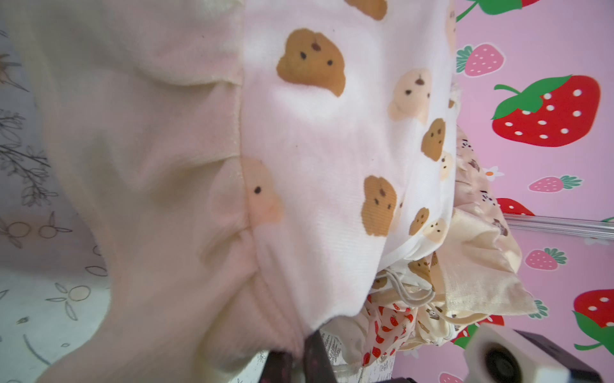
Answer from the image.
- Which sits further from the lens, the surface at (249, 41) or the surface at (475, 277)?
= surface at (475, 277)
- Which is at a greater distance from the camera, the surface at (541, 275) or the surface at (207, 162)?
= surface at (541, 275)
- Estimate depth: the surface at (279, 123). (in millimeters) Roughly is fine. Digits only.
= 85
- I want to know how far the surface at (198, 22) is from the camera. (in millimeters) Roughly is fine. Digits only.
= 81
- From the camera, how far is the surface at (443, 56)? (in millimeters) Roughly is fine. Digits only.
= 164
